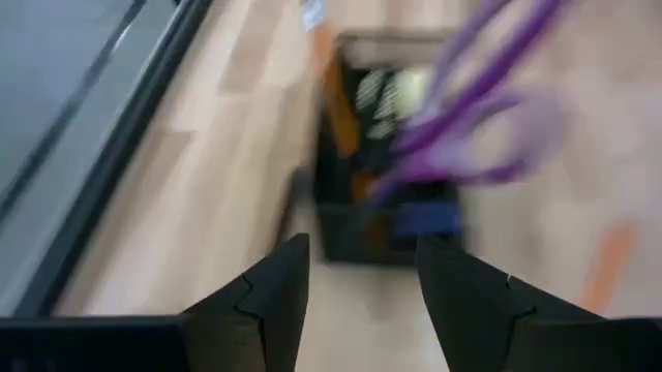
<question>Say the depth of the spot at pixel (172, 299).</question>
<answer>~0.239 m</answer>
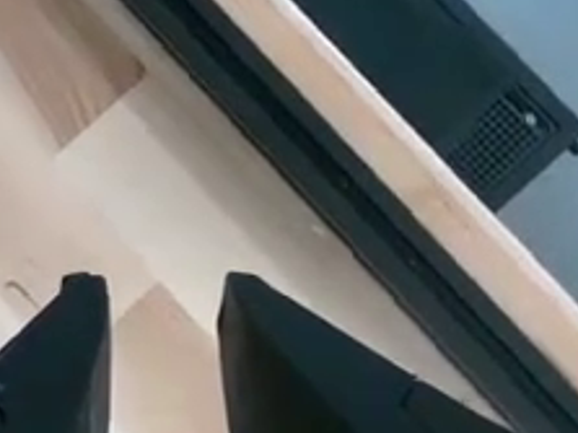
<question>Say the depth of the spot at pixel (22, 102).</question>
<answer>~0.275 m</answer>
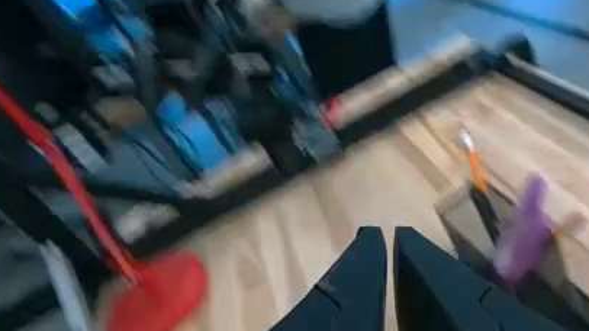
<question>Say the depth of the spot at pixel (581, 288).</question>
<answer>~0.395 m</answer>
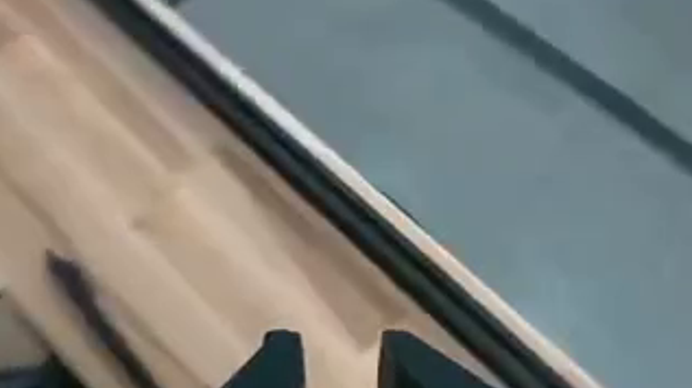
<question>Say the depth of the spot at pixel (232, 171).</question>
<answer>~0.480 m</answer>
